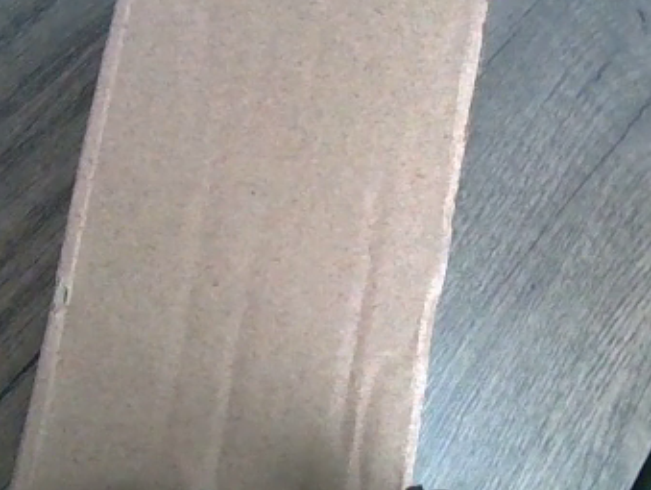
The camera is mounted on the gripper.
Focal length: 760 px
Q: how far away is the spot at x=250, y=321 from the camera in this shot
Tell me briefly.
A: The depth of the spot at x=250, y=321 is 101 millimeters.
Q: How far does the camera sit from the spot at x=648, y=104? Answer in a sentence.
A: Along the camera's viewing axis, the spot at x=648, y=104 is 284 millimeters out.
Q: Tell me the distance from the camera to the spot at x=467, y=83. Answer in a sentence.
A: The spot at x=467, y=83 has a depth from the camera of 108 millimeters.
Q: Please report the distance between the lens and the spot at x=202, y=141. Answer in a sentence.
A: The picture puts the spot at x=202, y=141 at a depth of 103 millimeters.
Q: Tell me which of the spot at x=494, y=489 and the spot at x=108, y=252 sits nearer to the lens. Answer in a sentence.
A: When the spot at x=494, y=489 and the spot at x=108, y=252 are compared by distance to the camera, the closer is the spot at x=108, y=252.
